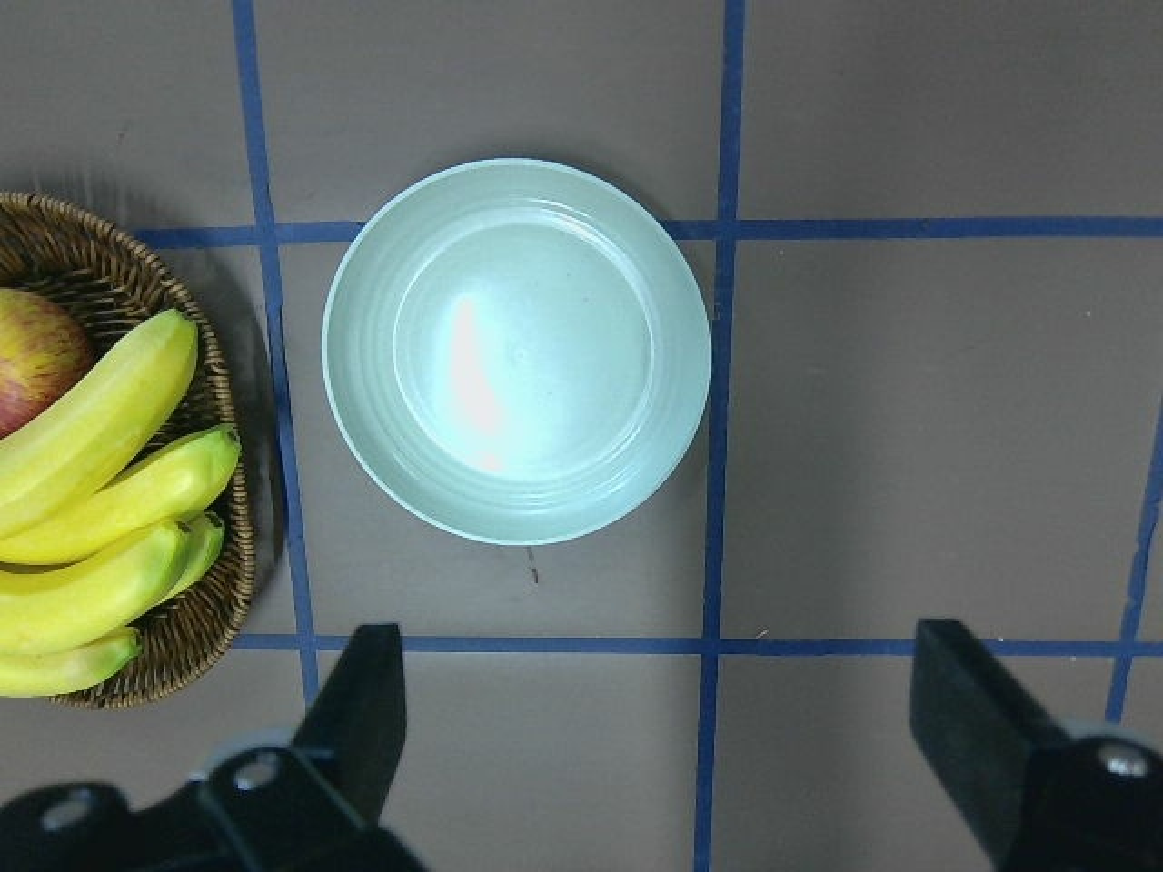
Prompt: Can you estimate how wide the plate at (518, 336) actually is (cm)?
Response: 19.7 centimeters.

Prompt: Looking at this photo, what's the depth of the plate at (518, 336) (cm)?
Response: 44.8 centimeters.

